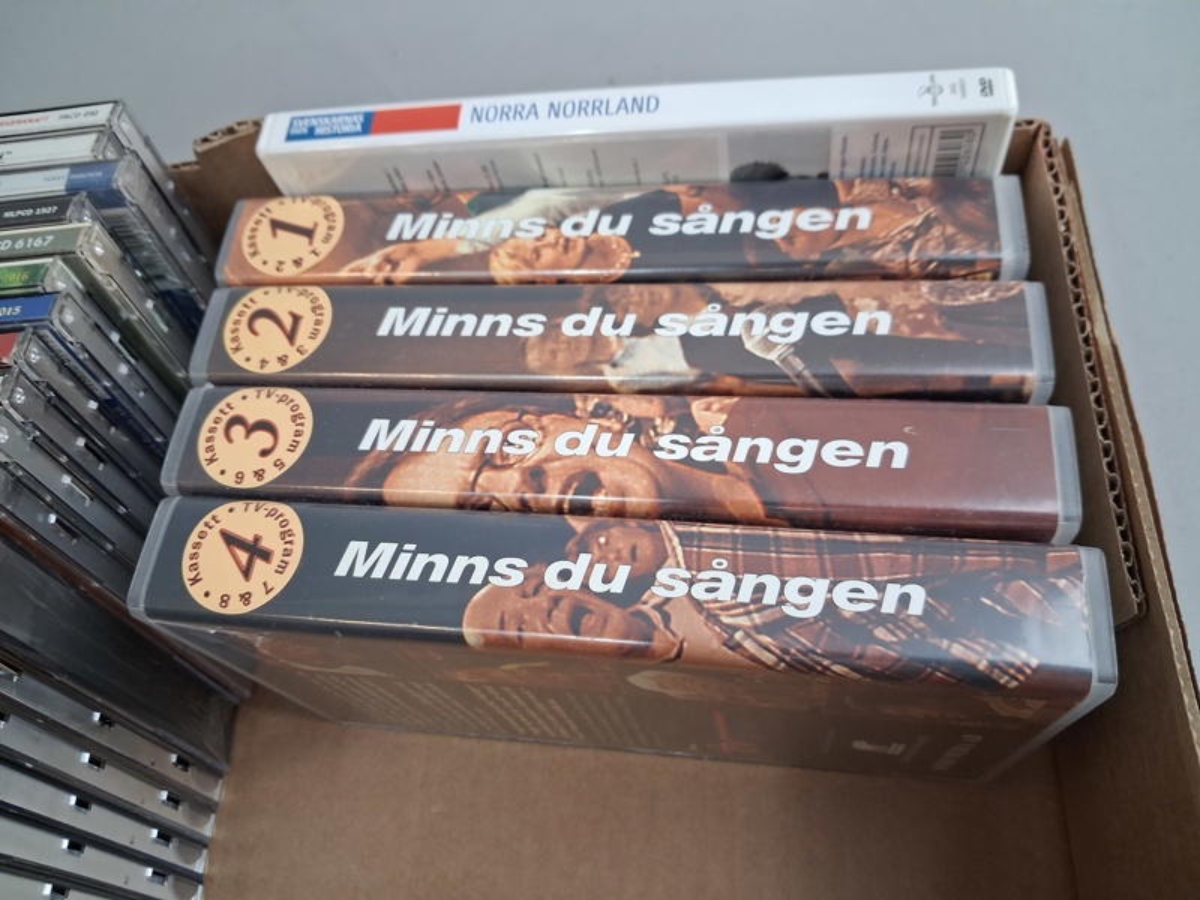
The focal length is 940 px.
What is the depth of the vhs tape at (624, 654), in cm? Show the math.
Edge pixels: (127, 604), (1120, 666)
True size ≈ 26.4 cm
Apparent size = √((1120 − 127)² + (666 − 604)²) = 995 px
Depth = focal length × true size / apparent size = 940 × 26.4 / 995 = 24.9 cm
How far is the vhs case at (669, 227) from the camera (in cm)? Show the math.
Edge pixels: (223, 241), (1023, 227)
True size ≈ 24.9 cm
Apparent size = √((1023 − 223)² + (241 − 227)²) = 800 px
Depth = focal length × true size / apparent size = 940 × 24.9 / 800 = 29.3 cm
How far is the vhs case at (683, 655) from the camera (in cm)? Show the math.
Edge pixels: (130, 606), (1119, 667)
True size ≈ 26.2 cm
Apparent size = √((1119 − 130)² + (667 − 606)²) = 991 px
Depth = focal length × true size / apparent size = 940 × 26.2 / 991 = 24.9 cm
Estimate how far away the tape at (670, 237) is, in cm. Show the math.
Edge pixels: (225, 237), (1025, 227)
True size ≈ 24.9 cm
Apparent size = √((1025 − 225)² + (237 − 227)²) = 800 px
Depth = focal length × true size / apparent size = 940 × 24.9 / 800 = 29.3 cm
